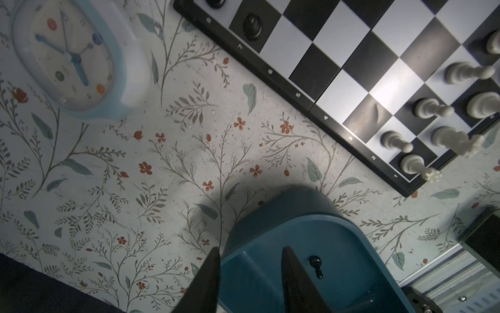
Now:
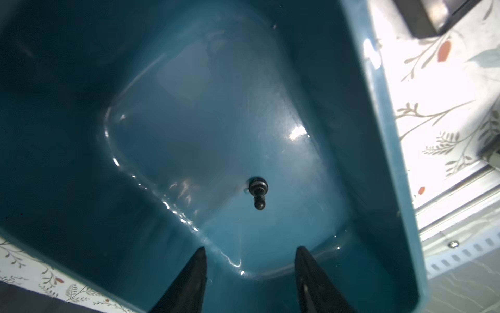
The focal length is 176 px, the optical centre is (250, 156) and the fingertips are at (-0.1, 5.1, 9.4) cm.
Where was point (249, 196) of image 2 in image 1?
[310, 266]
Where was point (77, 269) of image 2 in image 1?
out of view
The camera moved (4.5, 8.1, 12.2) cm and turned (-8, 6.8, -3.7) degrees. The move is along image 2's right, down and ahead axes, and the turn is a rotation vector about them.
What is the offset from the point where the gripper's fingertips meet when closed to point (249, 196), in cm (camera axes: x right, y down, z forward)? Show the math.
In image 1: (310, 266)
Lens distortion: small, but non-square pixels can throw off triangulation
Depth by eye ≈ 15.2 cm
Right of the camera ≈ -0.1 cm
Down from the camera ≈ 3.2 cm
From the fingertips = (right, down, depth) - fingertips = (-0.1, 3.2, 15.2) - (-0.1, 5.1, 9.4) = (0.0, -1.9, 5.8) cm
If I closed now, would that point be between the fingertips? no
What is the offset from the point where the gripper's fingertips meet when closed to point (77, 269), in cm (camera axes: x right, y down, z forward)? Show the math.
In image 1: out of view, so can't triangulate
Depth by eye ≈ 9.6 cm
Right of the camera ≈ -9.5 cm
Down from the camera ≈ 5.8 cm
From the fingertips = (right, down, depth) - fingertips = (-9.5, 5.8, 9.6) - (-0.1, 5.1, 9.4) = (-9.4, 0.7, 0.2) cm
If I closed now, would that point be between the fingertips? no
